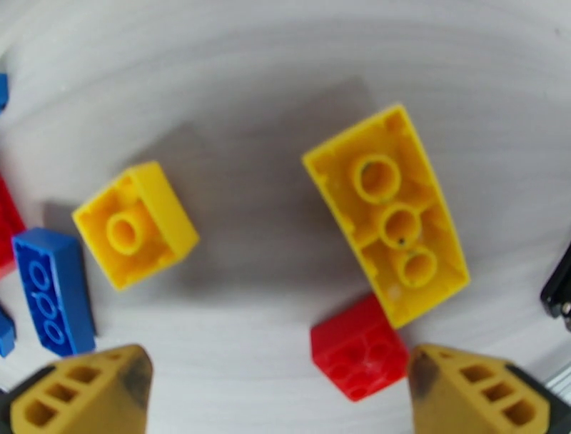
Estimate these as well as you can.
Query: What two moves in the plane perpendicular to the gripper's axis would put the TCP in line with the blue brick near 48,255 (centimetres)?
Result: 10.4 centimetres to the left; 2.7 centimetres up
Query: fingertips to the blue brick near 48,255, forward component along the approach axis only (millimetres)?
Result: 21 millimetres
